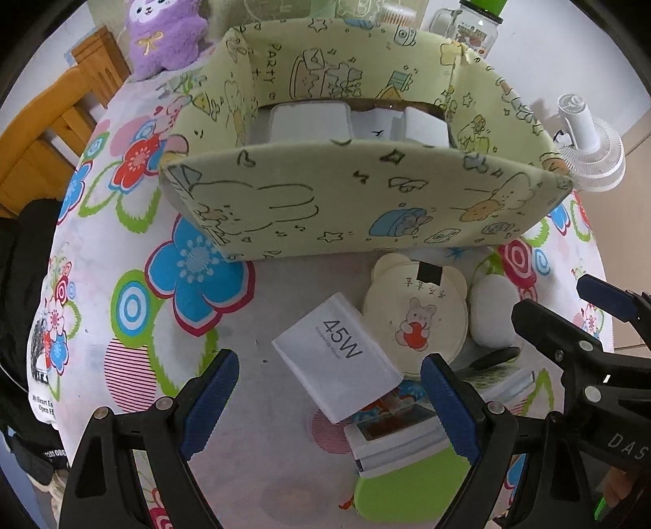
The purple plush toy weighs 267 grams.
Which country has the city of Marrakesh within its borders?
Marrakesh is in Morocco.
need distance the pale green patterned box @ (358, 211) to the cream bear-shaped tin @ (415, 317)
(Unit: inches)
3.1
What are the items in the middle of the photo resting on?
A table with a floral cloth
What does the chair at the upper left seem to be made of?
It seems to be made of wood.
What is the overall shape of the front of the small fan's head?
Round
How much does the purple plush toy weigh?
The purple plush toy weighs 267 grams.
